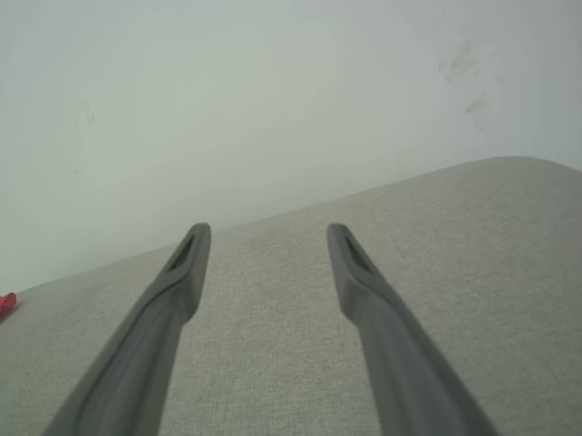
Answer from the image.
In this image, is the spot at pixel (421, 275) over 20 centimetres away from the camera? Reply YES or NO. YES.
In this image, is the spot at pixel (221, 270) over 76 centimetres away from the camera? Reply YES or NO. NO.
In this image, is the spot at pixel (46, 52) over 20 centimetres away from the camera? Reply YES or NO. YES.
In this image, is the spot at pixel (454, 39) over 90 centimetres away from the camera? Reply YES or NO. NO.
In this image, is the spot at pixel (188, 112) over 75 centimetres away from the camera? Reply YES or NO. NO.
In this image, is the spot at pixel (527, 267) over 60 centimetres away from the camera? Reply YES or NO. NO.
